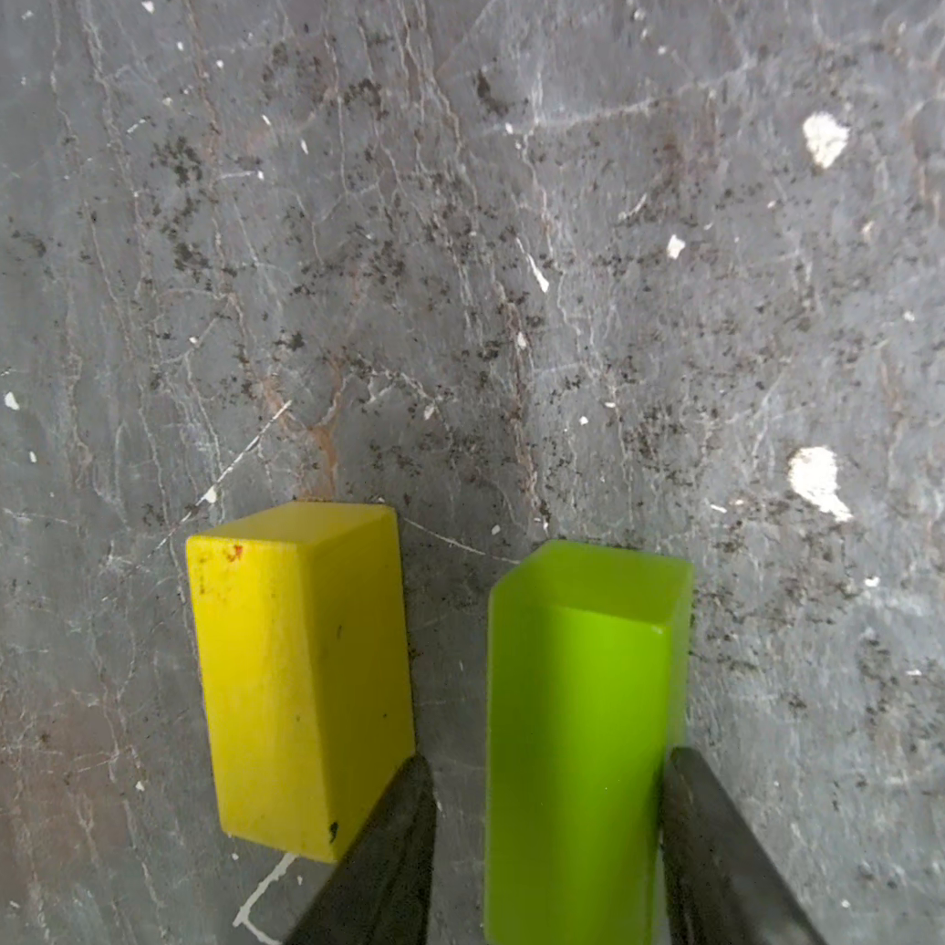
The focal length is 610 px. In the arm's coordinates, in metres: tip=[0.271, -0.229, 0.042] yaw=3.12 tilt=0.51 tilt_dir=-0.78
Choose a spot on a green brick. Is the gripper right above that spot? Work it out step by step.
Green brick: pixel (588, 612)
Where the gripper would land: (546, 795)
Offset right in the image: about 0.007 m
Offset up in the image: about 0.029 m
Image right, in the arm's axes = (cos(yaw), sin(yaw)) = (cos(3.12), sin(3.12)) = (-1.000, 0.022)
Image up, in the arm's axes = (-sin(yaw), cos(yaw)) = (-0.022, -1.000)
Move = offset right * image right + offset up * image up = 0.007 * (-1.000, 0.022) + 0.029 * (-0.022, -1.000) = (-0.008, -0.029) m
New position = tip + move = (0.271, -0.229) + (-0.008, -0.029) = (0.263, -0.258) m
Distance to move = sqrt((-0.008)^2 + (-0.029)^2) = 0.030 m
Lined up (within 0.02 m)? 0.030 >= 0.02, so no
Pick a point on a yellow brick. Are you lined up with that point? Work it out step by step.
Yellow brick: pixel (296, 574)
Where the gripper would land: (546, 795)
Offset right in the image: about -0.047 m
Offset up in the image: about 0.028 m
Image right, in the arm's axes = (cos(yaw), sin(yaw)) = (cos(3.12), sin(3.12)) = (-1.000, 0.022)
Image up, in the arm's axes = (-sin(yaw), cos(yaw)) = (-0.022, -1.000)
Move = offset right * image right + offset up * image up = -0.047 * (-1.000, 0.022) + 0.028 * (-0.022, -1.000) = (0.046, -0.029) m
New position = tip + move = (0.271, -0.229) + (0.046, -0.029) = (0.317, -0.258) m
Distance to move = sqrt(0.046^2 + (-0.029)^2) = 0.054 m
Lined up (within 0.02 m)? 0.054 >= 0.02, so no
